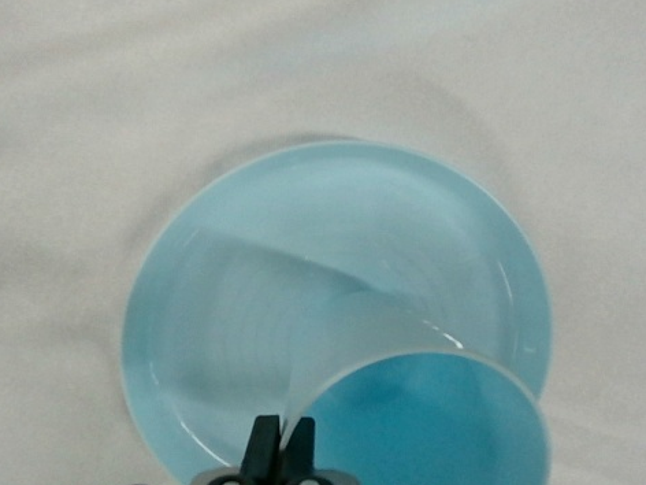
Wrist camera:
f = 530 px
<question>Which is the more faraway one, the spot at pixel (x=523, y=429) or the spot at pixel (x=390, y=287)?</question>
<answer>spot at pixel (x=390, y=287)</answer>
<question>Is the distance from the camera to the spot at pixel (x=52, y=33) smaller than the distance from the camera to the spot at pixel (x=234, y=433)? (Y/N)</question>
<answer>Y</answer>
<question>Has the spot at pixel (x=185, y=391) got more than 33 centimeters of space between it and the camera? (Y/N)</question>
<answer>N</answer>
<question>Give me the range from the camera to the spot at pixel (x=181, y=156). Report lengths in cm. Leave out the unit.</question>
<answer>21.6</answer>
